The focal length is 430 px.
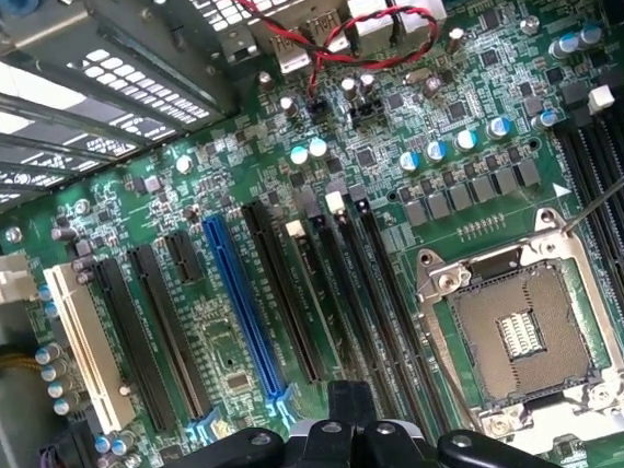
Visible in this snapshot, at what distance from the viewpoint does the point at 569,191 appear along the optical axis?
0.191 metres

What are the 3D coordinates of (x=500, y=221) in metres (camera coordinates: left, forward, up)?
(-0.086, 0.196, 0.006)

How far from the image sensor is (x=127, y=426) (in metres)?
0.224

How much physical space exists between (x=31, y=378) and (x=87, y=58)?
0.183m

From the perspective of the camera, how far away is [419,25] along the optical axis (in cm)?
16.8

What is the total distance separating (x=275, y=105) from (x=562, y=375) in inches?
7.20

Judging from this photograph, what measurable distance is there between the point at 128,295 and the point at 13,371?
68mm

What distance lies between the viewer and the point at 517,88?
19.1cm

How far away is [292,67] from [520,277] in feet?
0.455

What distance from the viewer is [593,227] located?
18.8 centimetres

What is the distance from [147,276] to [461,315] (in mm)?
150

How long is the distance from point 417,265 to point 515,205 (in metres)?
0.052

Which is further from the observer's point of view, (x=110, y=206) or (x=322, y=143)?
(x=110, y=206)

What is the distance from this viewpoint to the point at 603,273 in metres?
0.192

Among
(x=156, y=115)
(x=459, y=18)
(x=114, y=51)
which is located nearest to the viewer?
(x=114, y=51)

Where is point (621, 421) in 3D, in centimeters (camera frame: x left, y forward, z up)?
(-13.3, 18.3, -8.1)

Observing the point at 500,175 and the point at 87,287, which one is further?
the point at 87,287

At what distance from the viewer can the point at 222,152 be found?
210mm

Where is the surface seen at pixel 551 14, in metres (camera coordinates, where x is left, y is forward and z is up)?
(-0.106, 0.188, 0.097)

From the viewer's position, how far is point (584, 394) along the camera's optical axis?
0.193m

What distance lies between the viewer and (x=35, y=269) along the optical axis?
0.738 feet

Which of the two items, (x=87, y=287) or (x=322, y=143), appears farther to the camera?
(x=87, y=287)

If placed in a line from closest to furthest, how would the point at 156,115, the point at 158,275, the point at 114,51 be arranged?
the point at 114,51 → the point at 156,115 → the point at 158,275
